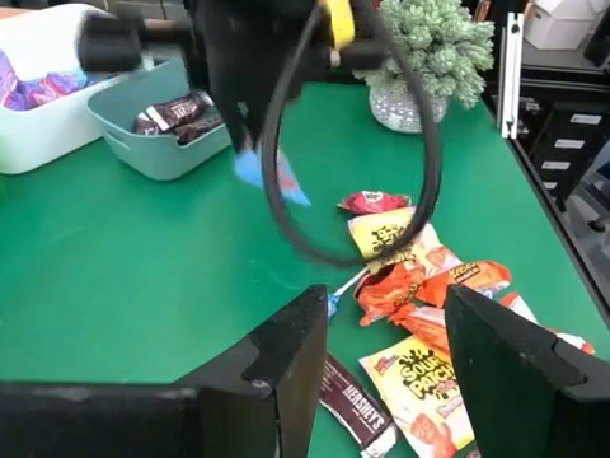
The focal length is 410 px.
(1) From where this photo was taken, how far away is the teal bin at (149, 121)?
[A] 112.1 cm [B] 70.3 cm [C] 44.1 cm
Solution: C
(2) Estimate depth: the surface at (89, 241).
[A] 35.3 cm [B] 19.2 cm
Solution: A
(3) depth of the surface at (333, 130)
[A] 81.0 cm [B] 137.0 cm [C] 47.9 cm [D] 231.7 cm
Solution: C
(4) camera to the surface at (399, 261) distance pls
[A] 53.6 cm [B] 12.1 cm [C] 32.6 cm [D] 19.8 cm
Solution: C
